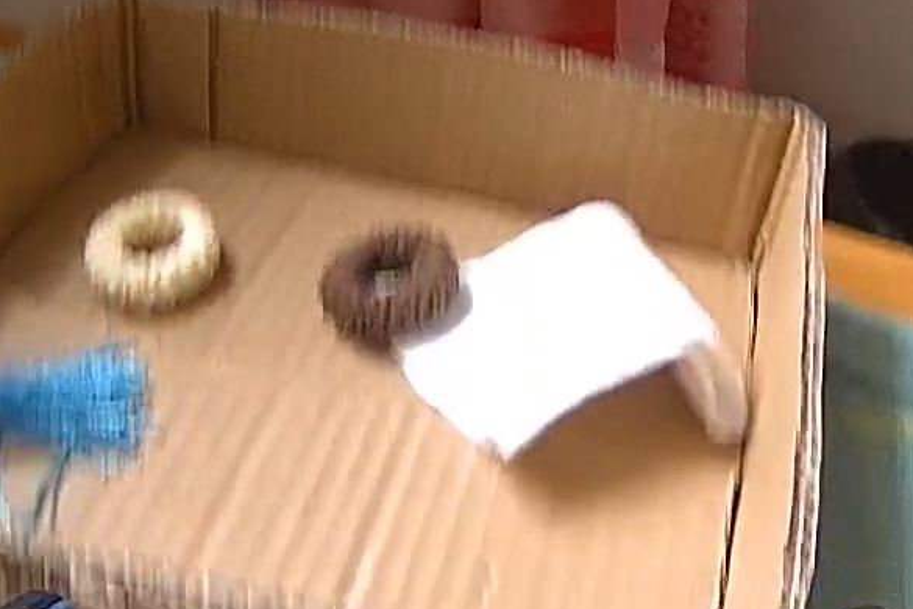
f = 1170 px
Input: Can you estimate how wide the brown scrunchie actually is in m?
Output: about 0.04 metres
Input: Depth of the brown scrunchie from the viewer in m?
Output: about 0.35 metres
